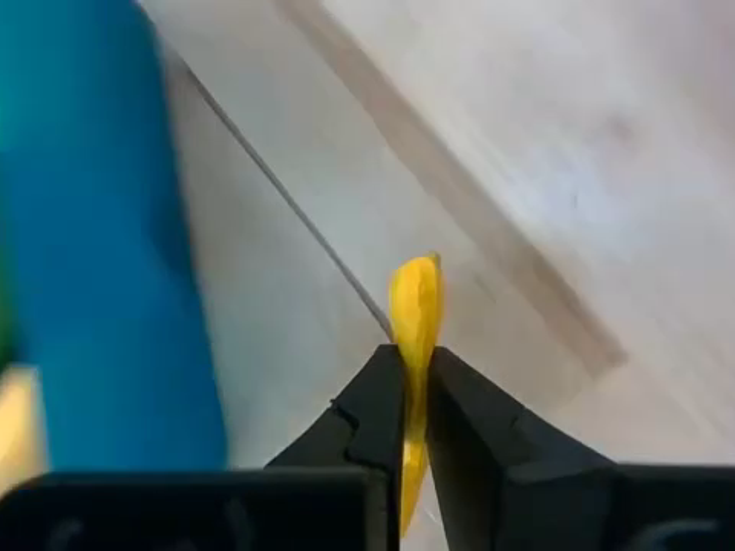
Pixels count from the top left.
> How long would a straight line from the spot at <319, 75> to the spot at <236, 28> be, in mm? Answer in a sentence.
A straight line from the spot at <319, 75> to the spot at <236, 28> would be 36 millimetres long.
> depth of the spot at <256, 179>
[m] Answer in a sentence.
The estimated depth of the spot at <256, 179> from the camera is 0.167 metres.
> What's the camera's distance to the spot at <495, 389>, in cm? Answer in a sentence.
In this image, the depth of the spot at <495, 389> is roughly 8.1 centimetres.
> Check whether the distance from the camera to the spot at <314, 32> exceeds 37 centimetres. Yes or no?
no
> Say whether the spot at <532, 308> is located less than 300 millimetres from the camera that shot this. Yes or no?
yes
